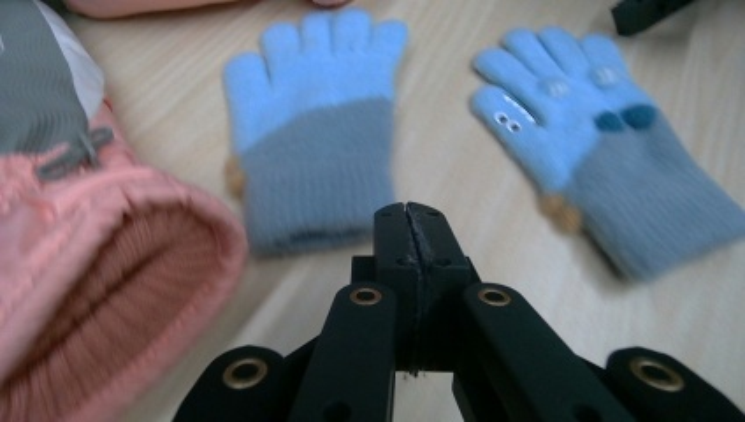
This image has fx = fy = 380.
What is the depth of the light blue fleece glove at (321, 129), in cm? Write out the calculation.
Physical span ≈ 6.7 cm
Edges: (233, 141), (392, 121)
Span in pixels = √((392 - 233)² + (141 - 121)²) = 160 px
Depth = focal length · physical span / span in pixels = 380 · 6.7 / 160 = 15.9 cm
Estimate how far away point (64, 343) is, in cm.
10.1
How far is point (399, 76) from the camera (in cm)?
19.0
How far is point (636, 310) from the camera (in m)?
0.141
